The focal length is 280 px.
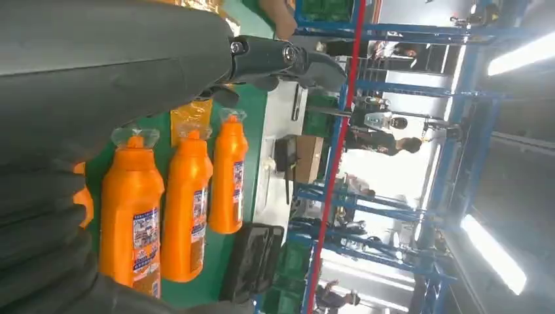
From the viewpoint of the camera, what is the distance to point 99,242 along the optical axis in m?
0.38
